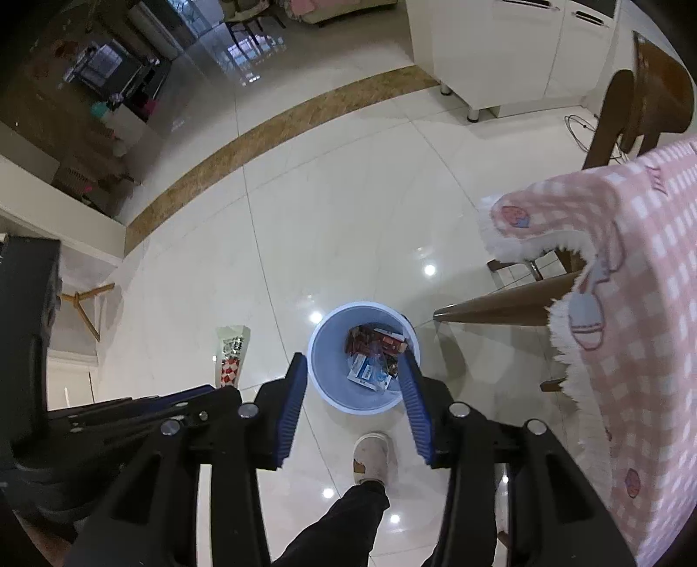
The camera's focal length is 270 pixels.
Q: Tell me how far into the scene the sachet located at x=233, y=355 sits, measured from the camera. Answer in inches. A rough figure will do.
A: It's 6 inches away.
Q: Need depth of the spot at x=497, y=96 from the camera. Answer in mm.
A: 753 millimetres or so.
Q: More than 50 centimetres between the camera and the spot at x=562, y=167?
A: Yes
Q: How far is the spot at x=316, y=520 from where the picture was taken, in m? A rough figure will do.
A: It's 0.66 metres away.
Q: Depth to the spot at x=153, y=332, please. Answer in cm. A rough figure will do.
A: It's roughly 101 centimetres from the lens.
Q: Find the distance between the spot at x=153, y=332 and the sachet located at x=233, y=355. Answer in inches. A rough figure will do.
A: Roughly 48 inches in a straight line.
